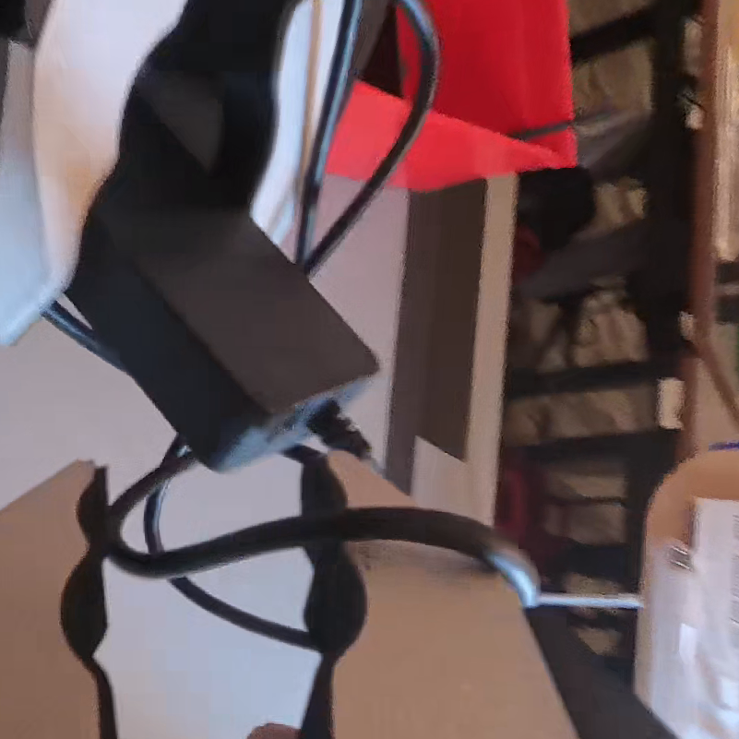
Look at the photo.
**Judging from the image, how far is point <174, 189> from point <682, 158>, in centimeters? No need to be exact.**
The distance is about 201 cm.

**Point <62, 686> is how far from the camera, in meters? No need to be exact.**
Roughly 0.07 m from the viewpoint.

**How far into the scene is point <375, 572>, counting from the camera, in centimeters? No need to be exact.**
It's 10 cm away.

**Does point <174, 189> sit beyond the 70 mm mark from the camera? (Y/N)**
Y

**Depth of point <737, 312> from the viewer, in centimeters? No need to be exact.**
The camera is 183 cm from point <737, 312>.

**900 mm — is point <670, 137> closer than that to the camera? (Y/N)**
N

